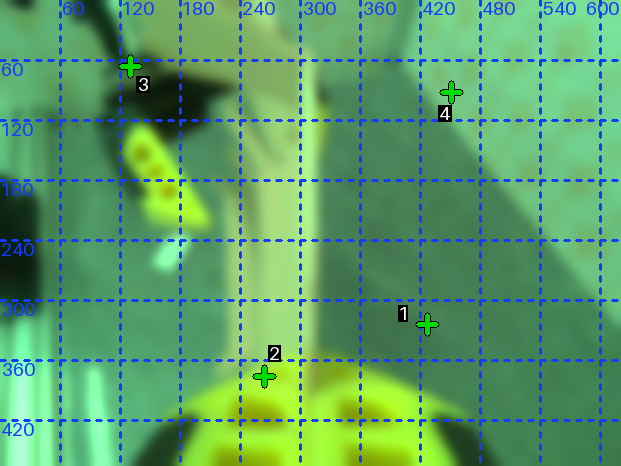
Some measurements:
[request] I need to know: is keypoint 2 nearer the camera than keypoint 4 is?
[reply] Yes
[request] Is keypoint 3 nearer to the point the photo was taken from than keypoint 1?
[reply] Yes
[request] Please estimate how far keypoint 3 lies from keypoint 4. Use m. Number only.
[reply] 0.689
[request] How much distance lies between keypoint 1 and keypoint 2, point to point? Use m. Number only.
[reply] 0.471
